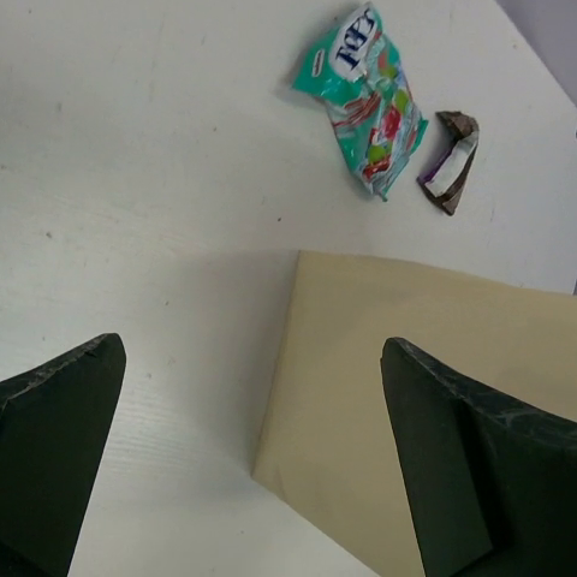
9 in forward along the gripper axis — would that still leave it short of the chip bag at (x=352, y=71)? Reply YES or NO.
YES.
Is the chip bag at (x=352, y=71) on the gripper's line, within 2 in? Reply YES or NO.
NO.
